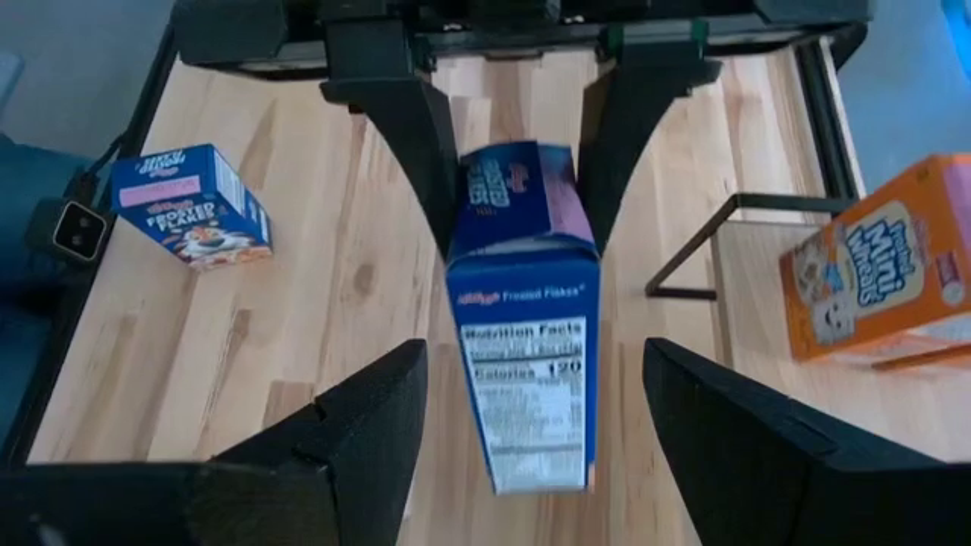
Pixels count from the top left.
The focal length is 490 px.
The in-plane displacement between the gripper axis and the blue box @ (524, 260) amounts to 0.1in left and 0.5in up.
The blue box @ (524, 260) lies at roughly 5.1in from the camera.
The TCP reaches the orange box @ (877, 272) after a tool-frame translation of 7.0in right, 1.1in down and 5.1in forward.
